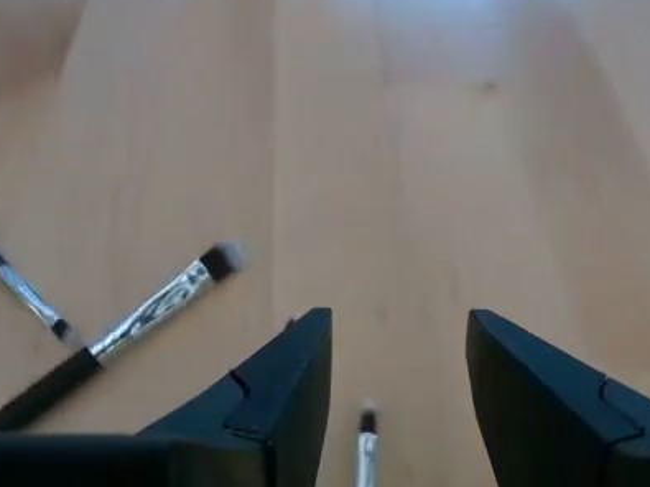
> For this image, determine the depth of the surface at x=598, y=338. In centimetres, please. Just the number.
15.6
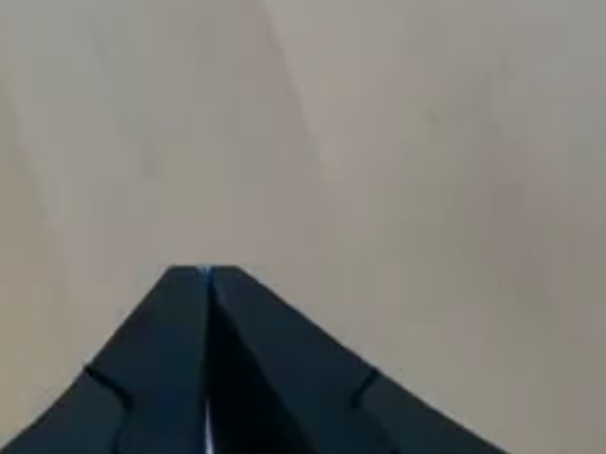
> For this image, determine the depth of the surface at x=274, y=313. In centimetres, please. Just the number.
9.3
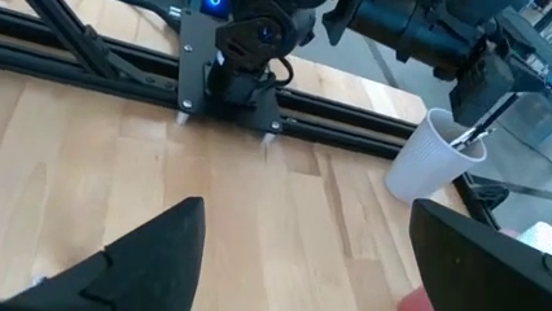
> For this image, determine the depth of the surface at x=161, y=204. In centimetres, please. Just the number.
38.6
